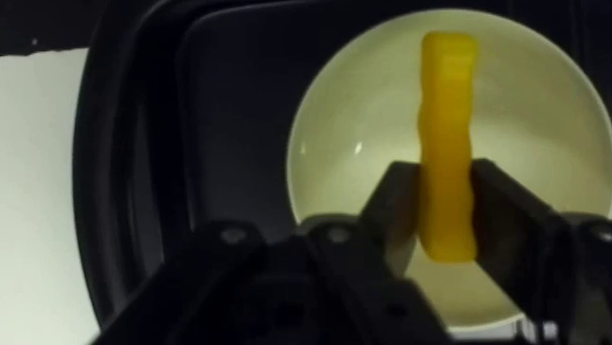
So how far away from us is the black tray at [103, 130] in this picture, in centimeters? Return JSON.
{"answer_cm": 19.8}
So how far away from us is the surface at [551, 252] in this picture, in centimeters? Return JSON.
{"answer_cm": 12.4}
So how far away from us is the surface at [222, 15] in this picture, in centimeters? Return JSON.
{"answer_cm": 21.5}
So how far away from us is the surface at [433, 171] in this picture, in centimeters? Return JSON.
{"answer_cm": 15.9}
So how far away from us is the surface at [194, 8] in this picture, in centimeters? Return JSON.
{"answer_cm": 20.5}
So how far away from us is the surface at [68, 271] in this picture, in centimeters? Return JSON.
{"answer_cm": 24.0}
